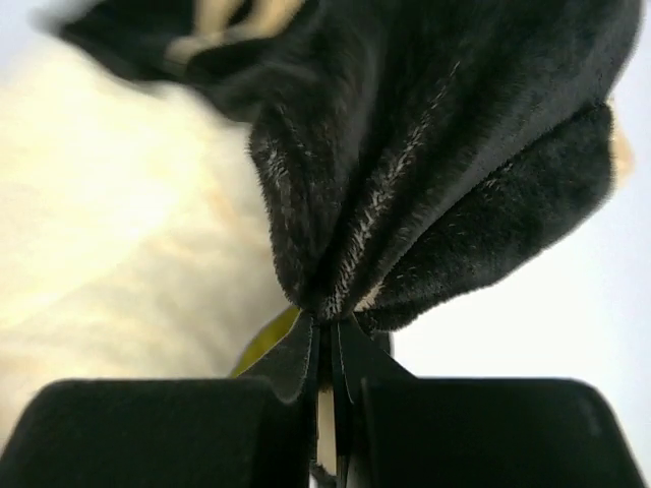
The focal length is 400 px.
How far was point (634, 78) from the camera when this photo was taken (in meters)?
0.374

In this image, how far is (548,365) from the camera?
0.336 m

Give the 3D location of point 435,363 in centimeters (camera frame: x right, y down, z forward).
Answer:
(9.0, 10.0, 34.2)

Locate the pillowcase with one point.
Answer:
(427, 153)

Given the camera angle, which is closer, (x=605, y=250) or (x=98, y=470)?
(x=98, y=470)

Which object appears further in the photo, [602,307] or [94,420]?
[602,307]

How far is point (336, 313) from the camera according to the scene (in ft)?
0.396

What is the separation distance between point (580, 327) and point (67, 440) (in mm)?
392

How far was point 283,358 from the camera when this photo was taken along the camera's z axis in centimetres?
9.0

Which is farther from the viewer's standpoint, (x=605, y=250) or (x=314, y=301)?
(x=605, y=250)

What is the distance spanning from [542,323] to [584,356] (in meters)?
0.042

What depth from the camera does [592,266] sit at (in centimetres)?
34.7

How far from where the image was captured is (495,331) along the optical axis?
0.344m

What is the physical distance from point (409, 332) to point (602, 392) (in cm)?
16.6

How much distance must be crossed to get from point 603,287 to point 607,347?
51 mm

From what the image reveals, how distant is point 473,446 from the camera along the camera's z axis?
31 mm

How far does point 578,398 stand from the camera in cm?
3.3

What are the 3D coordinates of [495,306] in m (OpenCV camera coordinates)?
(0.144, 0.052, 0.347)
